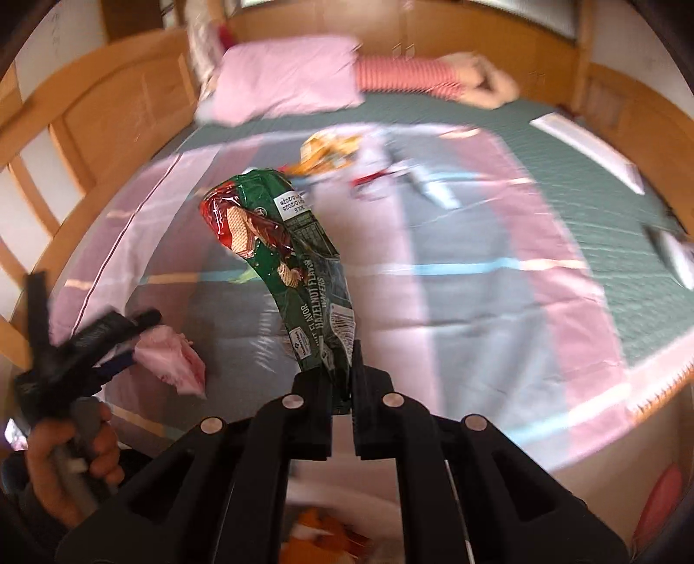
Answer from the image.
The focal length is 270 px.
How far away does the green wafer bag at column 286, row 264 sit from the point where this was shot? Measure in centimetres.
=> 11.1 cm
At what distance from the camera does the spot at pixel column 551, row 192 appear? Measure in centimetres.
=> 39.7 cm
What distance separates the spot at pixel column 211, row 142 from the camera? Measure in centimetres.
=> 64.5 cm
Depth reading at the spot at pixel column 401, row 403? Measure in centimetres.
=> 7.4 cm
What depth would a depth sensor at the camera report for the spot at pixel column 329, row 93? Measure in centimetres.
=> 67.0 cm
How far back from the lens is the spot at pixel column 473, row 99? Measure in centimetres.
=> 71.5 cm
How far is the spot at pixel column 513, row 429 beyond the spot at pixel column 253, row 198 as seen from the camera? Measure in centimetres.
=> 7.6 cm
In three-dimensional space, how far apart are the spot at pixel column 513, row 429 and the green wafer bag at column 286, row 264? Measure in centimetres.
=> 24.9 cm
